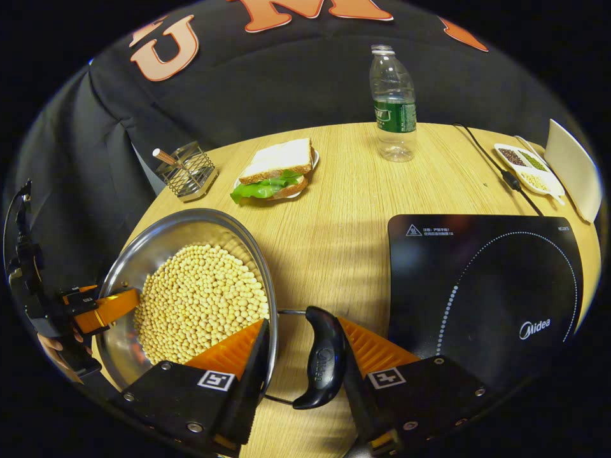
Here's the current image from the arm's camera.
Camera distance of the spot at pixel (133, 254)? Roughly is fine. 19 cm.
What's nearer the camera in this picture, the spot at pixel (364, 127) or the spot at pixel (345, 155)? The spot at pixel (345, 155).
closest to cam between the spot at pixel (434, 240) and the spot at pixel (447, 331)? The spot at pixel (447, 331).
